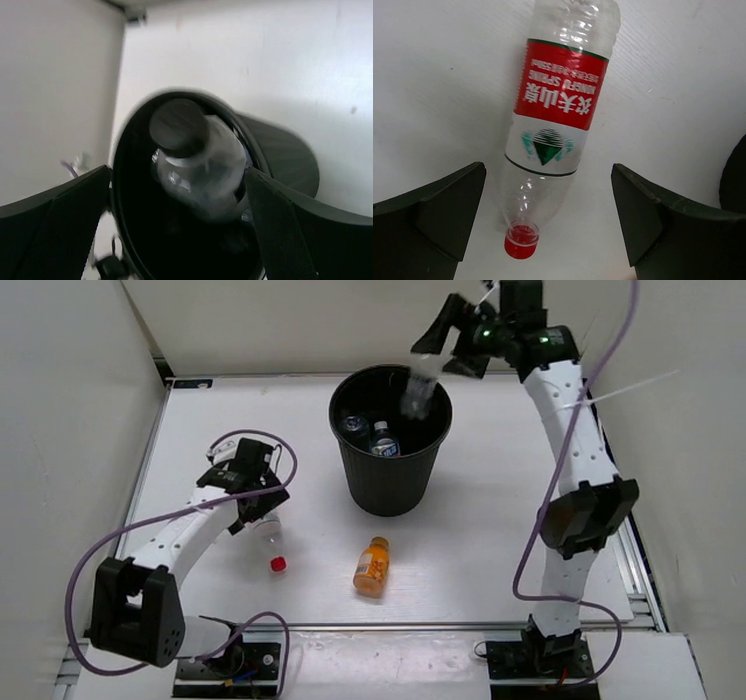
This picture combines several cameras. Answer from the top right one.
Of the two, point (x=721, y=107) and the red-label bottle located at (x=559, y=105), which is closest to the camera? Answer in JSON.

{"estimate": "red-label bottle located at (x=559, y=105)"}

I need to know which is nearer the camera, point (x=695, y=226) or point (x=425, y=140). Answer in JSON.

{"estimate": "point (x=695, y=226)"}

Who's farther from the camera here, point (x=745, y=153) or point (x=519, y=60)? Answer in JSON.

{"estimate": "point (x=745, y=153)"}

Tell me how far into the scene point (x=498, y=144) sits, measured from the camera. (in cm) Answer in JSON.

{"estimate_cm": 22.1}

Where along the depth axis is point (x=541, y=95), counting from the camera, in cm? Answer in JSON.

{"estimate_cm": 15.6}

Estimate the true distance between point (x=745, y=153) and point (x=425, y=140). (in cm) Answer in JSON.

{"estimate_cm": 32.2}

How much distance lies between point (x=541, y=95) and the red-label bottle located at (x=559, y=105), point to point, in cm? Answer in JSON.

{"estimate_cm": 1.4}

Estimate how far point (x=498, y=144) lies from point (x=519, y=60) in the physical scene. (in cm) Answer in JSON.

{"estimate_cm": 8.0}

